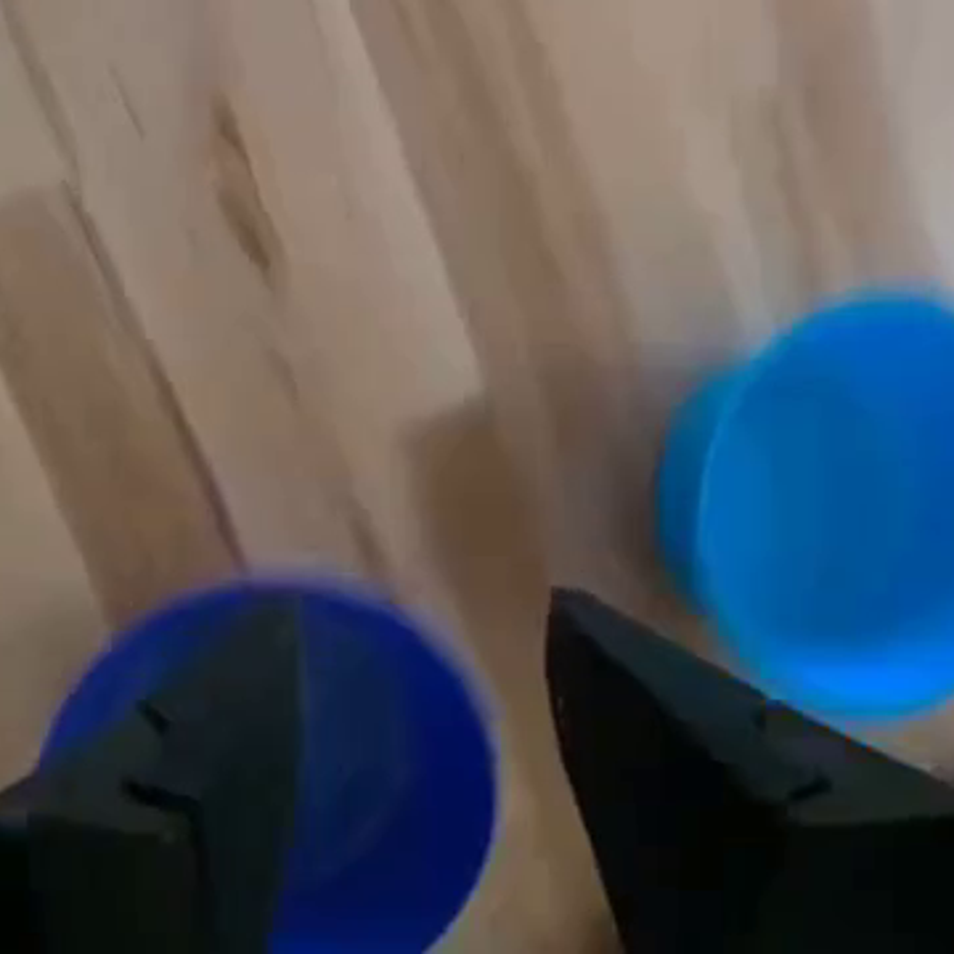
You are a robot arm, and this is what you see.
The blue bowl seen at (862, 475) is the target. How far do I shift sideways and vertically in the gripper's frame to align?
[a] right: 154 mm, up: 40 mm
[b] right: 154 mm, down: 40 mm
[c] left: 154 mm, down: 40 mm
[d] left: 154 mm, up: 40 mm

[b]

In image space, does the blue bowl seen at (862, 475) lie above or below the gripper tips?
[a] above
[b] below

[a]

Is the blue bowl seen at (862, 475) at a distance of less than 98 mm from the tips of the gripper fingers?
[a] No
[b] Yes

[a]

